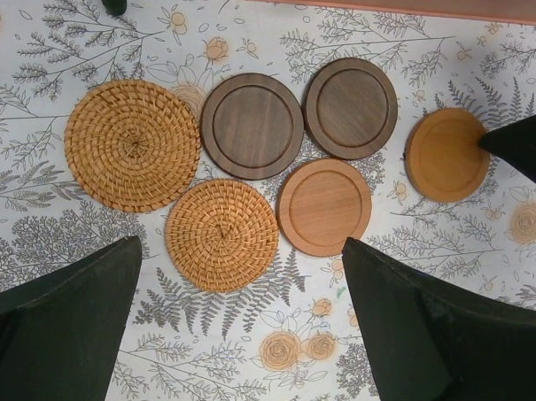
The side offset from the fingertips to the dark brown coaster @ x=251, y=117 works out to 5 millimeters to the right.
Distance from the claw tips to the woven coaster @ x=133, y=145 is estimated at 173 millimeters.
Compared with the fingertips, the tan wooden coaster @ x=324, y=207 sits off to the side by 72 millimeters to the right.
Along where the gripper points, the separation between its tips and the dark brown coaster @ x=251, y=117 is 163 millimeters.
